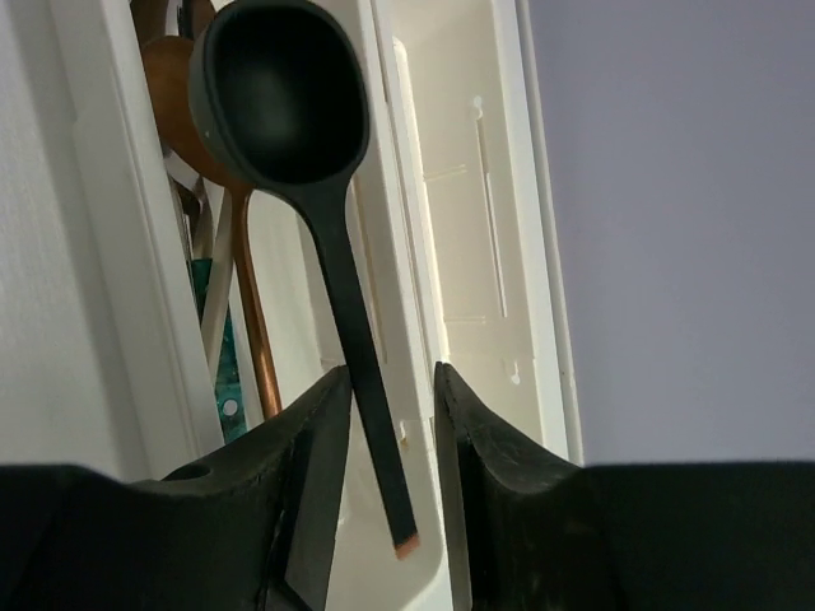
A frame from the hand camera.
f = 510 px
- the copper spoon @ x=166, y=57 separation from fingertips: 11.3 centimeters.
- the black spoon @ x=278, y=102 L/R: Left.
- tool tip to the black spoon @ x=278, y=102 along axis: 3.7 centimeters.
